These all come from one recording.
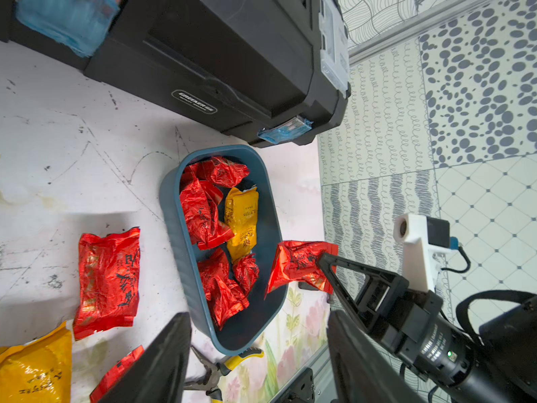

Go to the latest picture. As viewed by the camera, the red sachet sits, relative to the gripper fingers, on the left.
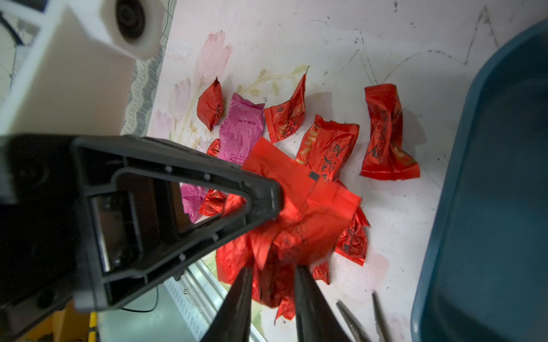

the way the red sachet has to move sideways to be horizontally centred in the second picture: left.
